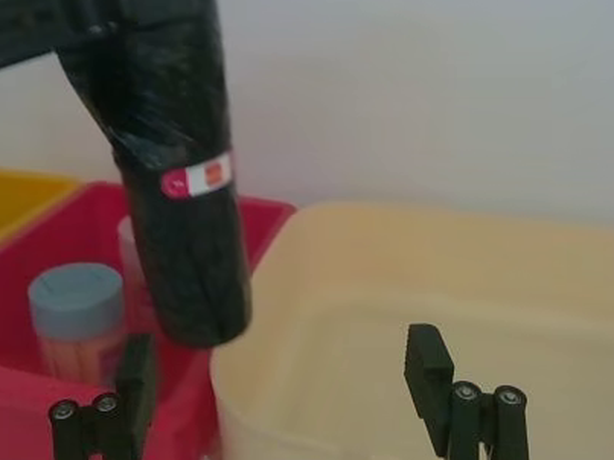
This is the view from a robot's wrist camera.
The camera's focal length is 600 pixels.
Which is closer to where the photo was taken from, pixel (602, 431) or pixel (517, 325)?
Pixel (602, 431)
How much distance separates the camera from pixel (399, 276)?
46.4 cm
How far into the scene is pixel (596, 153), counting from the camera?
46.9 cm
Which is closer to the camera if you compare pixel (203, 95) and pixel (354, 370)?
Pixel (203, 95)
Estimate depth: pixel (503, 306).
46.0 cm
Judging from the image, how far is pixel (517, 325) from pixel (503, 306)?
1.7 cm
